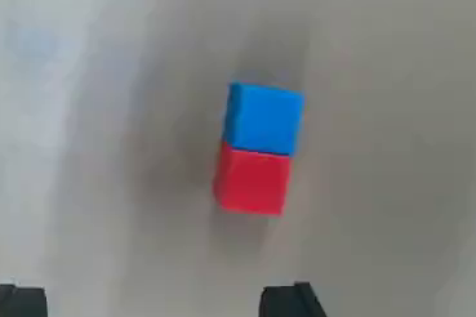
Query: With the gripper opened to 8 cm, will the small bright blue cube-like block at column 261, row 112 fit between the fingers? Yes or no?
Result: Yes.
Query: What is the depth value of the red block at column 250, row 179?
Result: 27.2 cm.
